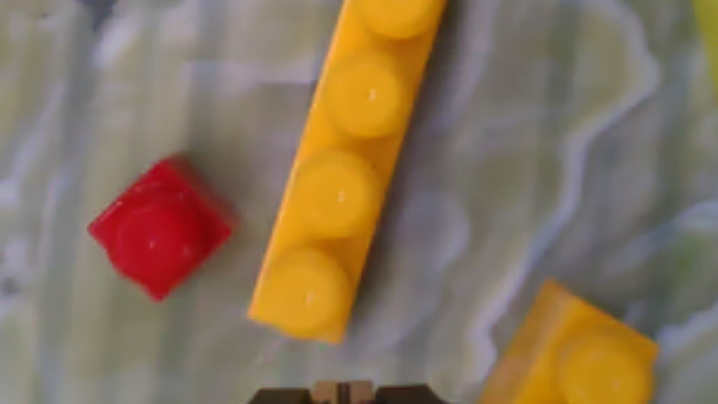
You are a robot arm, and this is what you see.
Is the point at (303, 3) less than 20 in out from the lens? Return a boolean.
True
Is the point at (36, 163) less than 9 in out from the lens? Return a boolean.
False
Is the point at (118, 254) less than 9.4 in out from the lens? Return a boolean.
False
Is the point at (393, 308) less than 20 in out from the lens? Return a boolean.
True
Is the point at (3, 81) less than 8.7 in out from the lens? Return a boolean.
False
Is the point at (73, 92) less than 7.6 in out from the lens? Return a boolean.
False
